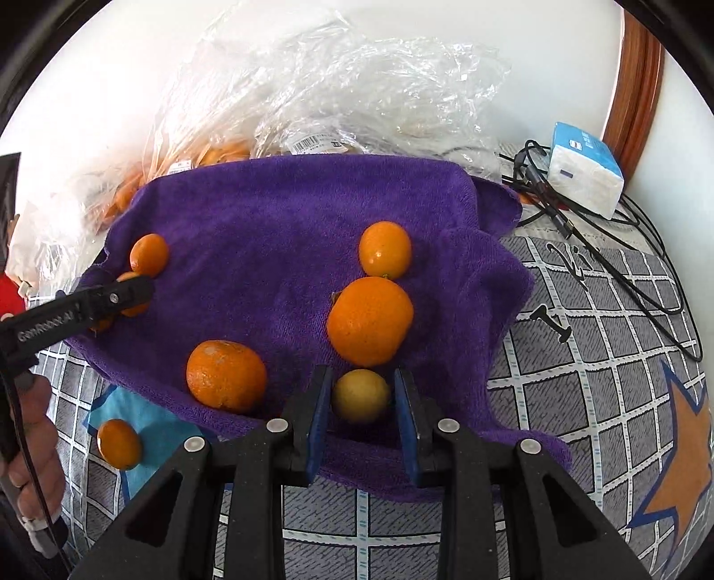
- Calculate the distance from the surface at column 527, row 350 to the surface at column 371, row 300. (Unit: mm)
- 96 millimetres
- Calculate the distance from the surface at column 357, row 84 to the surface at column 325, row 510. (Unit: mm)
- 342 millimetres
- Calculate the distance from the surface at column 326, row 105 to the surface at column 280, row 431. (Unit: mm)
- 292 millimetres
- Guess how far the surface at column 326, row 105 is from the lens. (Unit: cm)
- 23.2 centimetres
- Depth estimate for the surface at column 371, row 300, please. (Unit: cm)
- 11.7 centimetres
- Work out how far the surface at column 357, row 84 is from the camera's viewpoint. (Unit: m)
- 0.216 metres
